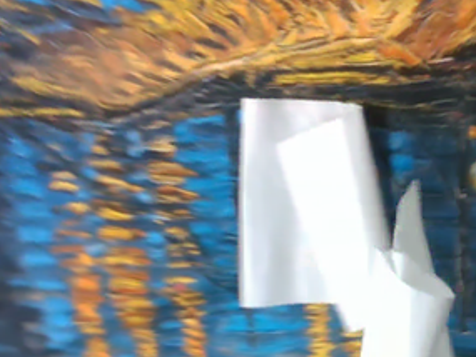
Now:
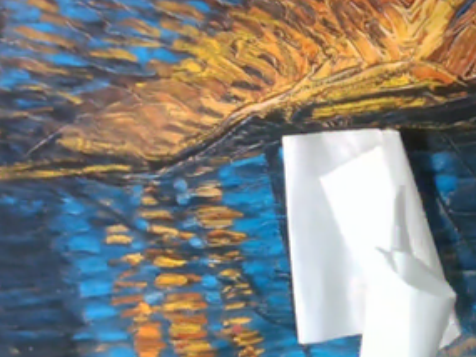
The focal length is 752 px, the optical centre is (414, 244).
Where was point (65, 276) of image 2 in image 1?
[6, 219]
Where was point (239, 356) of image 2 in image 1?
[179, 316]
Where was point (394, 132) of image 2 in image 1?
[357, 107]
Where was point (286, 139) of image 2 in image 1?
[246, 101]
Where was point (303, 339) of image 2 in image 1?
[245, 304]
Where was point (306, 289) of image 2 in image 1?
[254, 254]
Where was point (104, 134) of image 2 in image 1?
[60, 77]
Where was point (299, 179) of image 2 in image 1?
[256, 143]
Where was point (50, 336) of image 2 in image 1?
out of view
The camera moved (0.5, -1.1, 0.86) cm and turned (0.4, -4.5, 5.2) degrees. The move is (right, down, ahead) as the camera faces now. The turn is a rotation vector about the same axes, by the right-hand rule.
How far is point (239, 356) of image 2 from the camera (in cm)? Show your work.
In image 1: (179, 316)
Lens distortion: small
Corrected for the turn = (179, 316) rotated by (-0.4, 4.5, -5.2) degrees = (250, 338)
Parallax in y = 338 − 356 = -18 px
Pixels from centre = 338 − 244 = 94 px
Depth = (focal length × move down − pixels from centre × move ahead) / parallax = (752 × (-1.1) − 94 × 0.86) / (-18) = (-827.2 − 80.84) / (-18) = -908.04 / (-18) = 50.4 cm
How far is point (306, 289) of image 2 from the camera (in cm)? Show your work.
In image 1: (254, 254)
Lens distortion: small
Corrected for the turn = (254, 254) rotated by (-0.4, 4.5, -5.2) degrees = (317, 271)
Parallax in y = 271 − 289 = -18 px
Pixels from centre = 271 − 244 = 27 px
Depth = (focal length × move down − pixels from centre × move ahead) / parallax = (752 × (-1.1) − 27 × 0.86) / (-18) = (-827.2 − 23.22) / (-18) = -850.42 / (-18) = 47.2 cm
